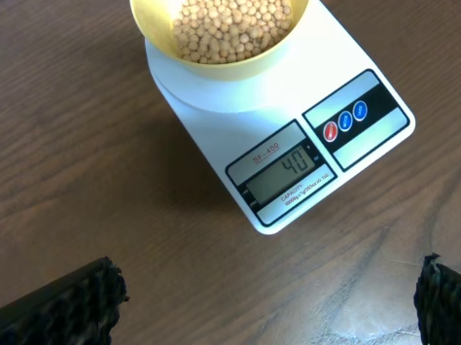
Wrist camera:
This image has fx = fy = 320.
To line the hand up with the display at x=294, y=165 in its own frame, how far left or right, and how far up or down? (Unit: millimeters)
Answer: Shift 17 millimeters to the right and 30 millimeters down.
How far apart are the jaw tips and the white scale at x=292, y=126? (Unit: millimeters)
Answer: 163 millimeters.
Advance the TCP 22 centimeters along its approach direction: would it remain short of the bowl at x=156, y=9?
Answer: No
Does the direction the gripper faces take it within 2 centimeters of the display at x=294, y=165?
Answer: No
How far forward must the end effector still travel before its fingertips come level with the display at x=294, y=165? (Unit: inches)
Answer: Roughly 5.8 inches ahead of the tips.
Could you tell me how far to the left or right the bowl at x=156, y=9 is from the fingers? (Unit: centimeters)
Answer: I'd say 7.8 centimeters to the left.
